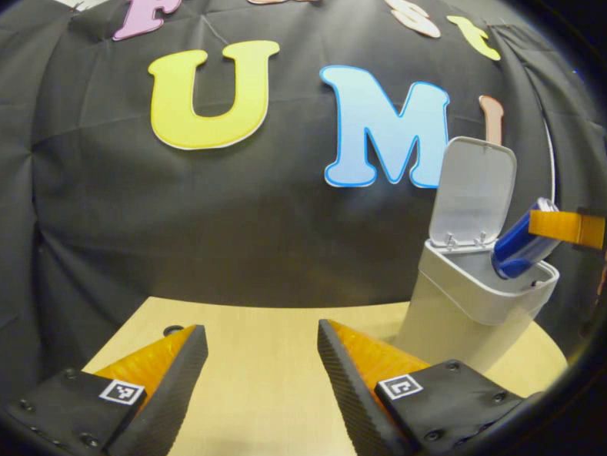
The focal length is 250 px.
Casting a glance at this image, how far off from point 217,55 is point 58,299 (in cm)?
109.0

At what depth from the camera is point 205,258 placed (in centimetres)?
58.5

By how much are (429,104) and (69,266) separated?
126.2cm

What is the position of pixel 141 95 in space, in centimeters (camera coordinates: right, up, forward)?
(-41.1, 40.7, 45.5)

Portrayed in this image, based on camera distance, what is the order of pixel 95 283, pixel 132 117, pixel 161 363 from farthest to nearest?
pixel 95 283
pixel 132 117
pixel 161 363

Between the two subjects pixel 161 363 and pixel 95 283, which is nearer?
pixel 161 363

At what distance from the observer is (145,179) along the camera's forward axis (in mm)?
513

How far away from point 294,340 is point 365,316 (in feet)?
0.717

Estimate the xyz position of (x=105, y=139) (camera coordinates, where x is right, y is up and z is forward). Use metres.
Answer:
(-0.526, 0.279, 0.464)

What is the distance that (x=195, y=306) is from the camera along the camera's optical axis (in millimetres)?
608

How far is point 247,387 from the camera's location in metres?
0.365

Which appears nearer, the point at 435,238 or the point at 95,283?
the point at 435,238

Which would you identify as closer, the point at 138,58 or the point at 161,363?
the point at 161,363

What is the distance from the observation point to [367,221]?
612 millimetres

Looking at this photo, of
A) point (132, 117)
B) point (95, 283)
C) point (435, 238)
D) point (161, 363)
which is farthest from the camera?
point (95, 283)

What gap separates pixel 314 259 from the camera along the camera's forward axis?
2.048 ft

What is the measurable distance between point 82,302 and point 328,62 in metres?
1.159

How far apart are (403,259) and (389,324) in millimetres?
206

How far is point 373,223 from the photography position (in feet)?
2.023

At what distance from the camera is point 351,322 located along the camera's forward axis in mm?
604

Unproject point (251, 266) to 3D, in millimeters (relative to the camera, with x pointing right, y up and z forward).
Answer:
(-131, -113, 609)

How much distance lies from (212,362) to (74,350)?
0.864 meters

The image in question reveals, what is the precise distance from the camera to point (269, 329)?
55.9 centimetres
